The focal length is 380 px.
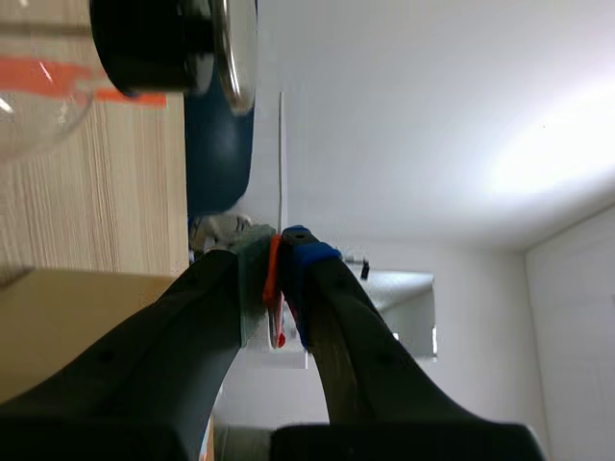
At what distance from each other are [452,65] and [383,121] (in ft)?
1.078

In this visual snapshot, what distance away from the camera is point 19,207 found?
0.231 metres

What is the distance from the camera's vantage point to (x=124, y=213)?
0.357m

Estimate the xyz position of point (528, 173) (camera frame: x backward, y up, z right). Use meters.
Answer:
(-1.675, 0.247, 0.966)

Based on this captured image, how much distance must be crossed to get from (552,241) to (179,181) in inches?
96.06

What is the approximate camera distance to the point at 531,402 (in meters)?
2.289

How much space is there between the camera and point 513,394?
2308 mm

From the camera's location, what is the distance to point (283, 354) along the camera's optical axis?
2.318m

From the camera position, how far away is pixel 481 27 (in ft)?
3.357

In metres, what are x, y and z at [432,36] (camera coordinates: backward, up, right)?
(-1.063, 0.546, 0.342)

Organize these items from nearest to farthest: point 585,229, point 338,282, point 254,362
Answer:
1. point 338,282
2. point 585,229
3. point 254,362

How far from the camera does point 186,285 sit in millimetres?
88

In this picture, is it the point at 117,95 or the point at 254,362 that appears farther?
the point at 254,362

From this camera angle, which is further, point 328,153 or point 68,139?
point 328,153

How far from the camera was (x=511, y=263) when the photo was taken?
2.546 meters

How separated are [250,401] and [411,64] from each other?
206.2 cm

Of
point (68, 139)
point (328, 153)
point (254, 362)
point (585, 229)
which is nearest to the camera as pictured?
point (68, 139)

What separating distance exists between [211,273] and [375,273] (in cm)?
254.2

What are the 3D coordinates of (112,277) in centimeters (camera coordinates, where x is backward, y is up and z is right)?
(-24.1, -3.2, -12.9)

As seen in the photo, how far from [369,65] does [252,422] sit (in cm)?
208.2

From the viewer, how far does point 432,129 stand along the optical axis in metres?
1.444

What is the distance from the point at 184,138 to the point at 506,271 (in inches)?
100.47

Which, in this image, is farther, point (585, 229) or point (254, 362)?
point (254, 362)
